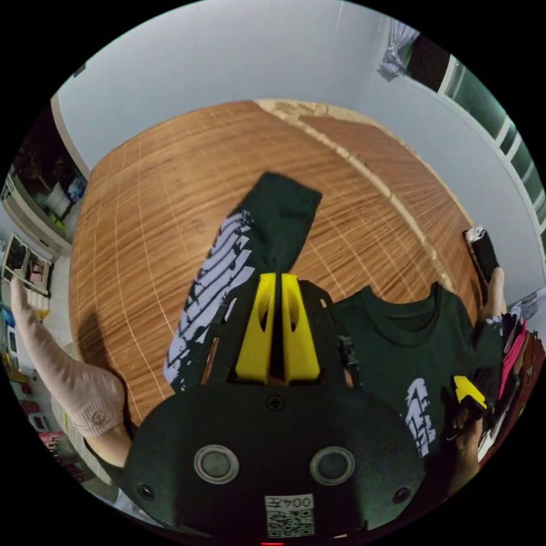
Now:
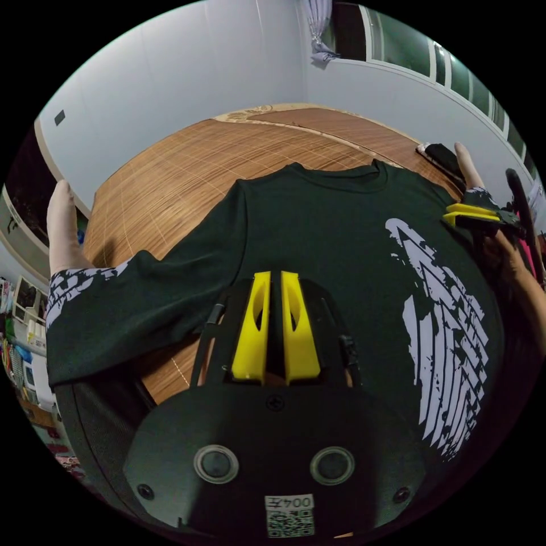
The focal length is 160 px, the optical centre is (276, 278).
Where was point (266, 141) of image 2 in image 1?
[331, 194]
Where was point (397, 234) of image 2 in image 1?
[412, 394]
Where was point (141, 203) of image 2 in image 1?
[141, 254]
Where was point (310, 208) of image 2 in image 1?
[361, 376]
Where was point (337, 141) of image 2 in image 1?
[407, 223]
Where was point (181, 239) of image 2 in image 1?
hidden
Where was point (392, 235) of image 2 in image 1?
[407, 397]
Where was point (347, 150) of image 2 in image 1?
[415, 248]
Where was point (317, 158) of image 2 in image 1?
[387, 268]
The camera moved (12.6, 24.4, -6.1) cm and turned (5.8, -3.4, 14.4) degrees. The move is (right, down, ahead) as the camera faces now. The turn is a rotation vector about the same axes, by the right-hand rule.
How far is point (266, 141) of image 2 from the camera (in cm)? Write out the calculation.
In image 1: (331, 194)
Lens distortion: too large to triangulate
Depth by eye ≈ 39.2 cm
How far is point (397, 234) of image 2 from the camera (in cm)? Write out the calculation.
In image 1: (412, 394)
Lens distortion: too large to triangulate
Depth by eye ≈ 21.4 cm
